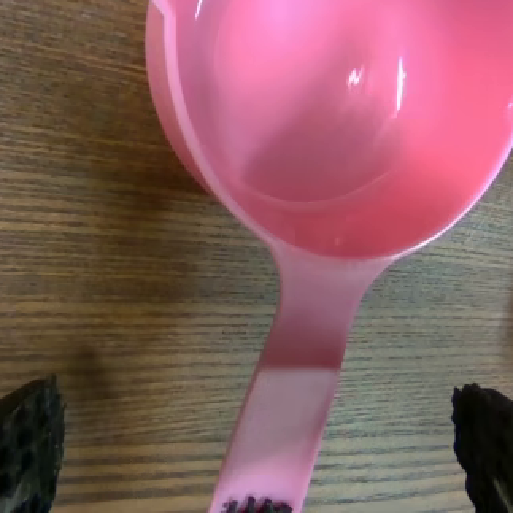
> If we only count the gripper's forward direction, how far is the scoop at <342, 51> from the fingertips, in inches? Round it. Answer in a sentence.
Along the gripper's pointing direction, the scoop at <342, 51> lies ahead of the fingertips by 2 inches.
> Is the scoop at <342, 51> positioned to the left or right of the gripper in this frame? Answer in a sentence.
The lateral correction needed for the scoop at <342, 51> is to the right.
